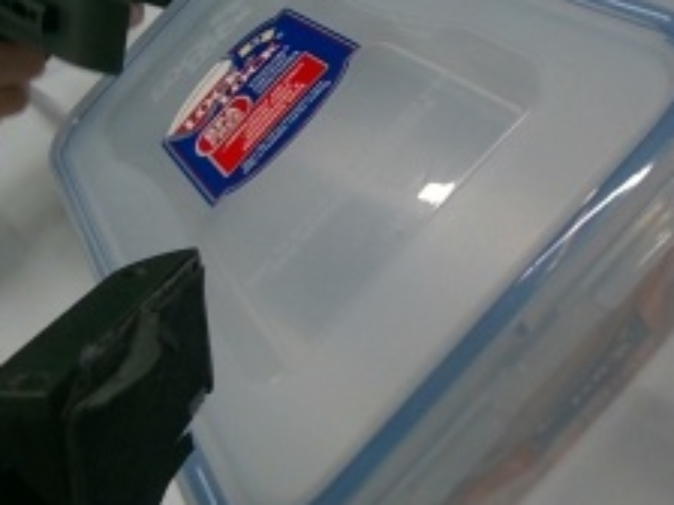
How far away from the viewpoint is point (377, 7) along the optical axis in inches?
6.44

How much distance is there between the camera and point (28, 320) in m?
0.319

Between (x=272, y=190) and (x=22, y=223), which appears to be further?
(x=22, y=223)

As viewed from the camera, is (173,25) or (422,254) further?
(173,25)

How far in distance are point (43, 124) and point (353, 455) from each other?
1.223 ft

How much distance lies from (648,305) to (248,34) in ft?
0.439

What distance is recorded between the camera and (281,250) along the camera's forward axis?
0.141m

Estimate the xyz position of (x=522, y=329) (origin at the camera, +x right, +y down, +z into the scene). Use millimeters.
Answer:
(31, 13, 106)

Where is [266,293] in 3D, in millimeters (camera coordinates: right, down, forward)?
(-14, 8, 139)

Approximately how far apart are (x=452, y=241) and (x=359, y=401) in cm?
3.3

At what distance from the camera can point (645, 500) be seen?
0.449 ft

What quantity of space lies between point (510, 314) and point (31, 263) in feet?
0.973

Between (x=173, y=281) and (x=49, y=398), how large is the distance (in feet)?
0.082

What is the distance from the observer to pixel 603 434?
0.149m

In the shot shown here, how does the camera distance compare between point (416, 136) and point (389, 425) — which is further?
point (416, 136)

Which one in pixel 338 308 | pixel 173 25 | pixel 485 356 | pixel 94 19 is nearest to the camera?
pixel 485 356

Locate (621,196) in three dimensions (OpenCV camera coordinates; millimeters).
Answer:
(47, -9, 104)

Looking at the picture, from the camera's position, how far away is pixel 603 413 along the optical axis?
151mm

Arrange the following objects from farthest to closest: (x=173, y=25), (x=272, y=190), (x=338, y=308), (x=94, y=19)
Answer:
(x=173, y=25), (x=94, y=19), (x=272, y=190), (x=338, y=308)

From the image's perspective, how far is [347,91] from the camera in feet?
0.504

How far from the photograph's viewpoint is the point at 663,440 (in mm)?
140

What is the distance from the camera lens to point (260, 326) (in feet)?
0.444
